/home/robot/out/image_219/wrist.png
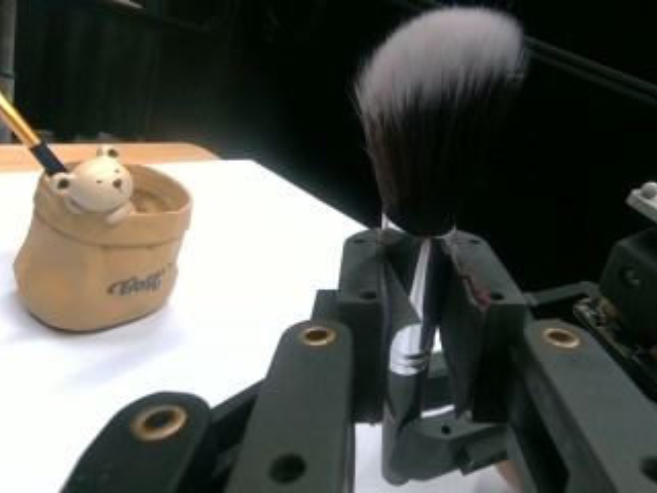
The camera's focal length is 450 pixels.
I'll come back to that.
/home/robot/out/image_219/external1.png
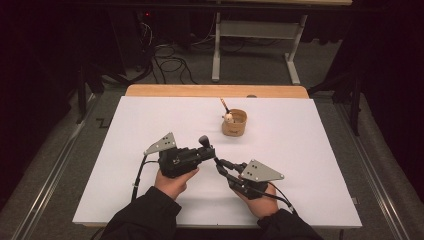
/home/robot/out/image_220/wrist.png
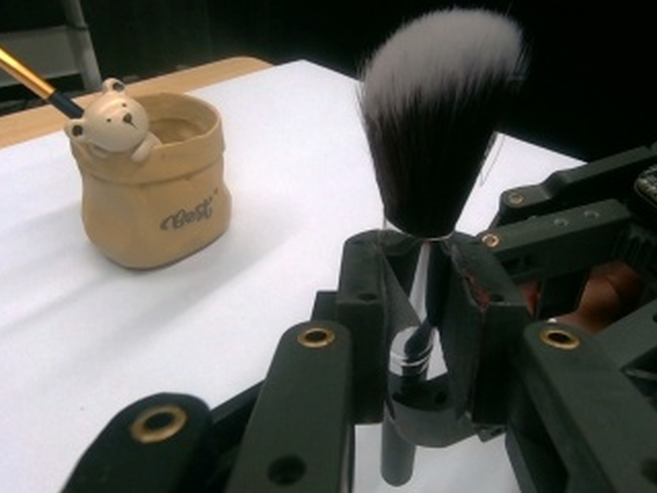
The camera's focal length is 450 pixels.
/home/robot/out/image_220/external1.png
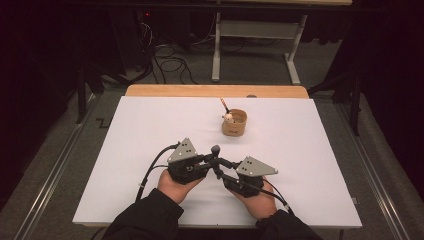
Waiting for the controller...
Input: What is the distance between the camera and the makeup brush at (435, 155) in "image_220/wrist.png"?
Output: 7.7 centimeters
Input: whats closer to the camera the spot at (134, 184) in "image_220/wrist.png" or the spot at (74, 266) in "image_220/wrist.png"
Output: the spot at (134, 184) in "image_220/wrist.png"
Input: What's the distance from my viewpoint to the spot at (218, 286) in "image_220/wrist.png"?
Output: 26.7 centimeters
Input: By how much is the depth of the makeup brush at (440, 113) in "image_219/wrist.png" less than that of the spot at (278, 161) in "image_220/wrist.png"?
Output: 30.5 centimeters
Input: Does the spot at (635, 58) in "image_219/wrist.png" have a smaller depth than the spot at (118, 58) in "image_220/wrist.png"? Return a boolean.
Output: true
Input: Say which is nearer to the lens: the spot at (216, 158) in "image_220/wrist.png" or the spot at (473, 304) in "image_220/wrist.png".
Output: the spot at (473, 304) in "image_220/wrist.png"
